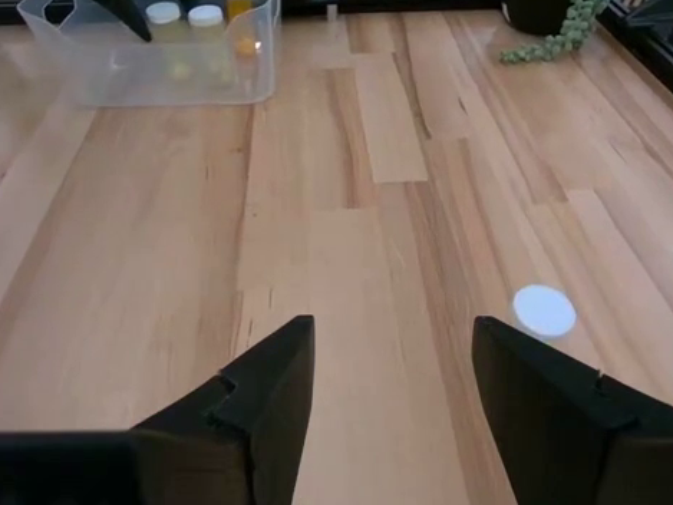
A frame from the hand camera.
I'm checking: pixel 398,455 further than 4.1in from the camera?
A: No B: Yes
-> B
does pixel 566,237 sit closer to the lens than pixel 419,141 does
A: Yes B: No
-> A
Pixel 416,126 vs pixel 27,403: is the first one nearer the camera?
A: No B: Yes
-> A
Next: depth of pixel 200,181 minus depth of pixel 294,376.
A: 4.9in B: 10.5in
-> B
